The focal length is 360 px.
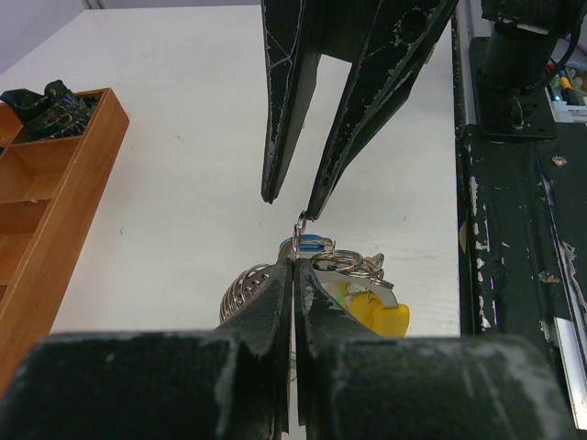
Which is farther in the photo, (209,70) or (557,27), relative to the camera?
(209,70)

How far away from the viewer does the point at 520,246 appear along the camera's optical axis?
0.28 metres

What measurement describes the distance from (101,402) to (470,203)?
1.091 feet

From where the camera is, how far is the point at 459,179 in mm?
335

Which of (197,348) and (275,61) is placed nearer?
(197,348)

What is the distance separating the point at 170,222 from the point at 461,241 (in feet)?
0.86

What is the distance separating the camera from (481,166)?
33.8 centimetres

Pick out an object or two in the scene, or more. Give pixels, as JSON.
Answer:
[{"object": "keyring", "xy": [332, 263]}]

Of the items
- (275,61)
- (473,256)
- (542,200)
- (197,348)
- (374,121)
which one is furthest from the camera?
(542,200)

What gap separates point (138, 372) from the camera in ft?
0.10

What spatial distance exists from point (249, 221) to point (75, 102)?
0.818ft

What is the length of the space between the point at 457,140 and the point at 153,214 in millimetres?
316

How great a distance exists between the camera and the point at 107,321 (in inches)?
11.27

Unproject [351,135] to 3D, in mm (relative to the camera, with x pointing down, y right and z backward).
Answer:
(-30, 19, -128)

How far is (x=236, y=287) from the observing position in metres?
0.17

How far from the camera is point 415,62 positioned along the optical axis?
142 mm

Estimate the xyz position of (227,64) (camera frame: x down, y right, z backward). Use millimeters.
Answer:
(-225, -105, -517)

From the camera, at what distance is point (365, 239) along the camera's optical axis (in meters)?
0.31
